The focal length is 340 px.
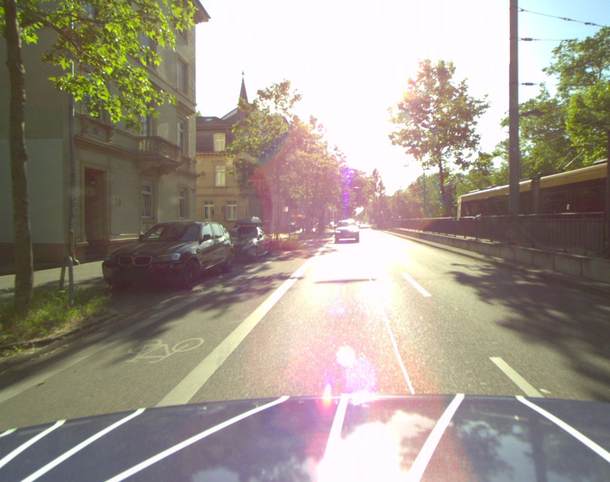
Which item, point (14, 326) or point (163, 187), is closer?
point (14, 326)

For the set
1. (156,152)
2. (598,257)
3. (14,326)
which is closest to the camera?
(14,326)

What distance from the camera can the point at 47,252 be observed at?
12.8 meters

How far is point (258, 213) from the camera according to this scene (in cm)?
3785

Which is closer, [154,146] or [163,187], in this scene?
[154,146]

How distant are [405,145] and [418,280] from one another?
12.5 m

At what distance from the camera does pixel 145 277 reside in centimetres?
780

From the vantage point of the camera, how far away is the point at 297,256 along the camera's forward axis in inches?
674

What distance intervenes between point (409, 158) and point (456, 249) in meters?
9.54

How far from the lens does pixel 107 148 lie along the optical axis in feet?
46.8

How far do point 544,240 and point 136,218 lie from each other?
16159 millimetres

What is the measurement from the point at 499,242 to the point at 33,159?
16.1 meters

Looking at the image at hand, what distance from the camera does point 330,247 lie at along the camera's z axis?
21.9m

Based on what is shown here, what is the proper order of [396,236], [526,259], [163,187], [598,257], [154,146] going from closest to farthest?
[598,257] → [526,259] → [154,146] → [163,187] → [396,236]

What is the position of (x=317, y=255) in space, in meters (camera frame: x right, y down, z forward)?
(0.75, 0.71, 16.95)

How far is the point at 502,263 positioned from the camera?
9.53 m

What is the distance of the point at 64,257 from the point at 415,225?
835 inches

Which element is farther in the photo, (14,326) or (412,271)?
(412,271)

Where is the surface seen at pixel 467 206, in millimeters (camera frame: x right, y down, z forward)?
(12357, -2595, 24326)

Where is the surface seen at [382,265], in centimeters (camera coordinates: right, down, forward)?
(264, 81, 1111)

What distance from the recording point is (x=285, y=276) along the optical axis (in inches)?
429

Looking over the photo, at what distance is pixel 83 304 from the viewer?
664cm

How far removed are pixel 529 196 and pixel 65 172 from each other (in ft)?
64.1
